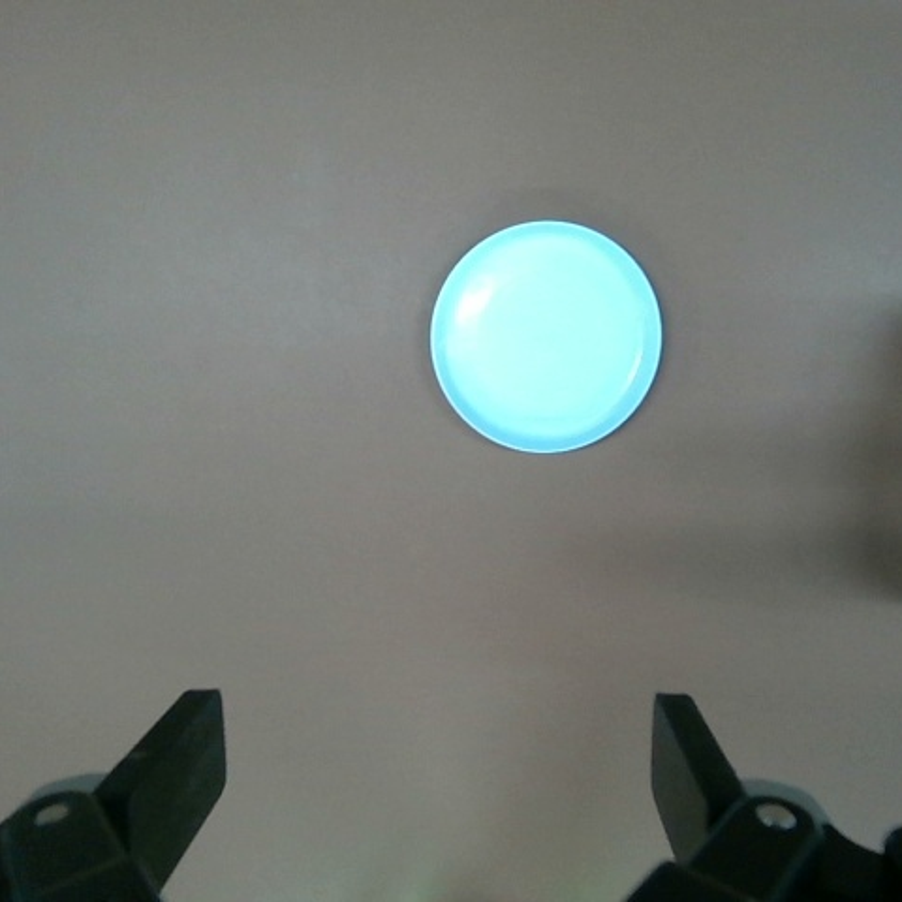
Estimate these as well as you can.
the blue plate real width (inches) ... 7
the blue plate depth estimate (inches) ... 24
